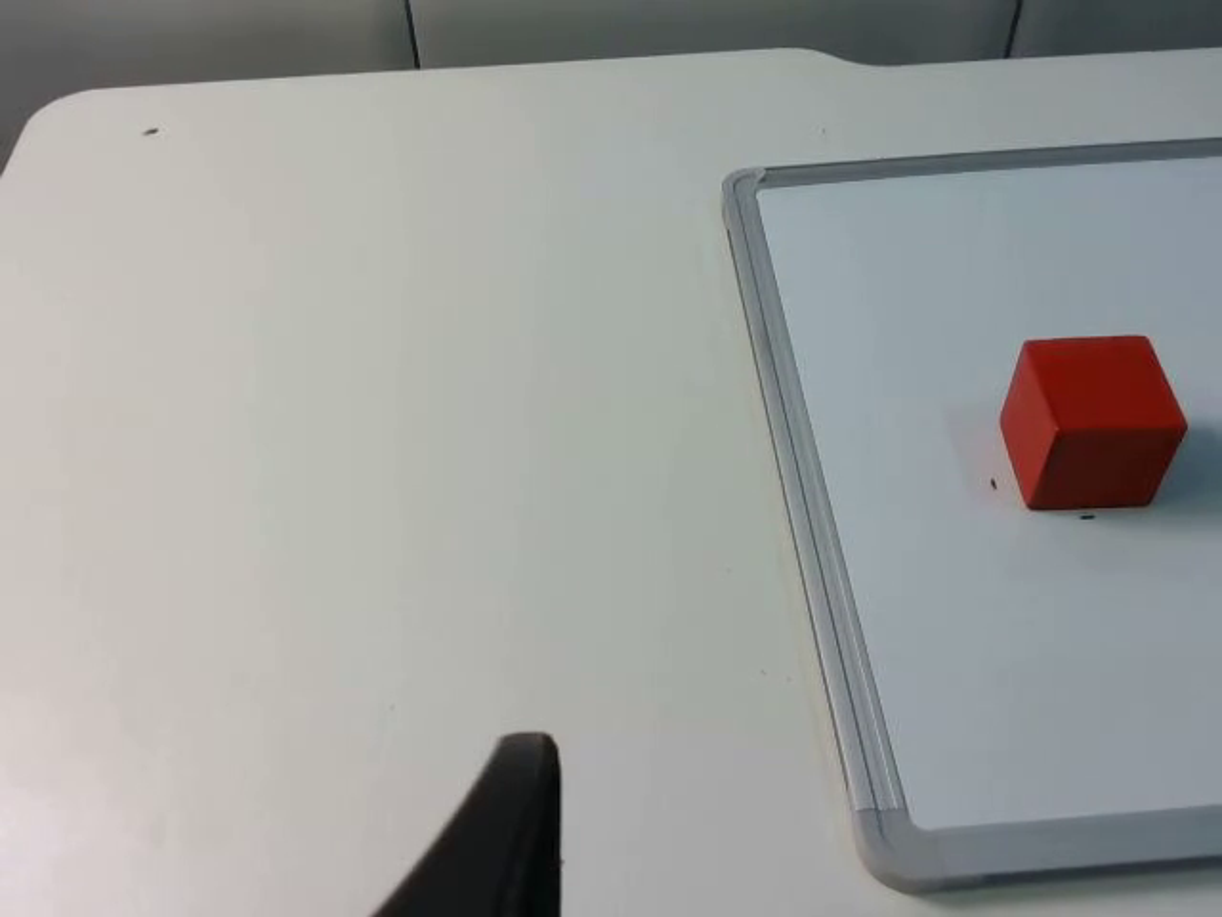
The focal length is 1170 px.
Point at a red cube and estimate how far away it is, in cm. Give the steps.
Position in the image: (1093, 419)
Endpoints: (1001, 423), (1186, 423)
Size in the image = 1186 - 1001 = 185 px
Real size ≈ 7.4 cm
Distance = focal length × real size / size in the image = 1170 × 7.4 / 185 = 46.8 cm
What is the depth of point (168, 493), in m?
0.503
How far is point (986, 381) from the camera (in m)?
0.529
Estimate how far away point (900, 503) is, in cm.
48.6
